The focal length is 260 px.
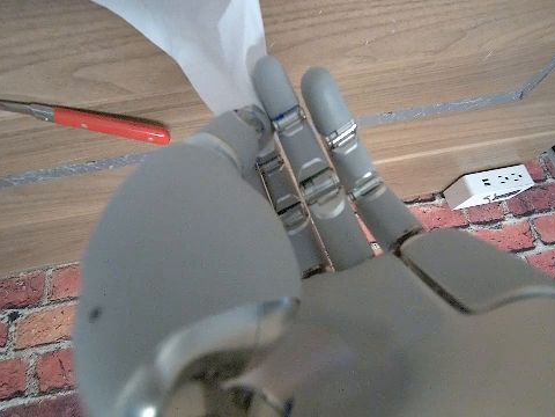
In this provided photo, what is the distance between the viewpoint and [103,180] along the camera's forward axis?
0.32 m

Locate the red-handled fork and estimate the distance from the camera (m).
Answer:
(109, 124), 0.235 m

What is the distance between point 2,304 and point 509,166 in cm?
103.3

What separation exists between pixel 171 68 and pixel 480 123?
16.24 inches

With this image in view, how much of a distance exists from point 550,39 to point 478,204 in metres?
0.37

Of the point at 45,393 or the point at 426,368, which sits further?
the point at 45,393

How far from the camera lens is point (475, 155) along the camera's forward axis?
457mm

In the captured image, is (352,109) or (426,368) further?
(352,109)

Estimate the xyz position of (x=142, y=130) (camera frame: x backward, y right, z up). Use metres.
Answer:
(-0.244, -0.124, 0.066)

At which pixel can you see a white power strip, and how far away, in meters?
(489,182), 0.512 meters

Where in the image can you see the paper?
[213,48]

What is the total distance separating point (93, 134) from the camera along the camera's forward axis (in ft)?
0.84

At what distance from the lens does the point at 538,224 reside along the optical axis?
22.82 inches

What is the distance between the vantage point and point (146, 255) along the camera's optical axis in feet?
0.15

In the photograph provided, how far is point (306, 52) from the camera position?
0.732ft

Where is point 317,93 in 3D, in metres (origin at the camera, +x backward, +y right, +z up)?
(-0.108, 0.017, 0.044)

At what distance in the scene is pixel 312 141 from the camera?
0.12m

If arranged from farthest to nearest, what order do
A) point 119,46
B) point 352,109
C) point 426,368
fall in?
point 352,109 → point 119,46 → point 426,368

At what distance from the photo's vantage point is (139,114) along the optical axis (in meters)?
0.24

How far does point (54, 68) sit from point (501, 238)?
782mm
